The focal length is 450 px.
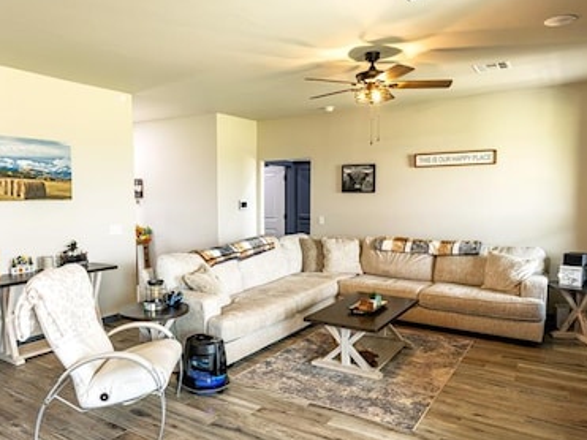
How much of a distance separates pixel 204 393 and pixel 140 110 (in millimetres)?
4381

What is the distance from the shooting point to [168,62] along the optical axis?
406cm

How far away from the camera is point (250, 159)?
24.0 feet

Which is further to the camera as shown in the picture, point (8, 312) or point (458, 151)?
point (458, 151)

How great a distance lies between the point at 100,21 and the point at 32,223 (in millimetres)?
2303

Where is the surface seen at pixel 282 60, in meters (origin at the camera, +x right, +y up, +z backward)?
(-0.11, 1.43, -4.11)

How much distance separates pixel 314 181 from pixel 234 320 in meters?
3.55

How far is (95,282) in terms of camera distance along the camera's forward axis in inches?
182

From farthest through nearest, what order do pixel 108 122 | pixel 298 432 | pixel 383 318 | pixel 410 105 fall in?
1. pixel 410 105
2. pixel 108 122
3. pixel 383 318
4. pixel 298 432

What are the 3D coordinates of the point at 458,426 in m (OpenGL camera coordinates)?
(1.04, -1.31, -2.93)

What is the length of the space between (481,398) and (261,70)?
3352 millimetres

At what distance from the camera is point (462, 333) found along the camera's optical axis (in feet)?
16.0

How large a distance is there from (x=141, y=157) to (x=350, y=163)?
11.1 ft

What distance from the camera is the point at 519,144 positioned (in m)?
5.56

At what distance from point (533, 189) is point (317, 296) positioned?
2865 mm

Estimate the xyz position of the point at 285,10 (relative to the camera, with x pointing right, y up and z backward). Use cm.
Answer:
(-6, 137, -300)

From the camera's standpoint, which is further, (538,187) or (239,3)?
(538,187)

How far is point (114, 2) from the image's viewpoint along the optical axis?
2.81 meters

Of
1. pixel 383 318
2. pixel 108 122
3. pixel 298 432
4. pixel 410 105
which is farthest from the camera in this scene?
pixel 410 105

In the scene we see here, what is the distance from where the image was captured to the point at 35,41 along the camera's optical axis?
3.45m

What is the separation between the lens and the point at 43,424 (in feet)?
9.26

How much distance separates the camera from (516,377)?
373cm

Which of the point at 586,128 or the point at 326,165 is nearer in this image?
the point at 586,128
